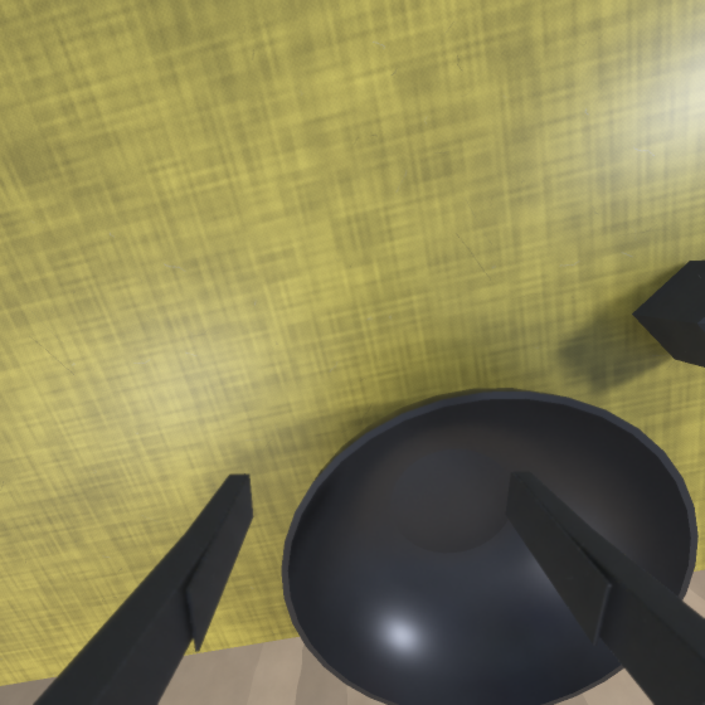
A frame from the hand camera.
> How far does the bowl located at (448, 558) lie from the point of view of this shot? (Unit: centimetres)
19 cm
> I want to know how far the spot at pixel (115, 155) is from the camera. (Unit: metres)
0.14 m
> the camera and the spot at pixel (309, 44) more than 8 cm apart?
Yes
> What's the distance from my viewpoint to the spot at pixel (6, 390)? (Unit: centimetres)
17 cm
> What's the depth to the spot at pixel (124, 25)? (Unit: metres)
0.13 m
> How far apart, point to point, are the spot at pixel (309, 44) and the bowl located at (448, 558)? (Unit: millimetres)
277 mm
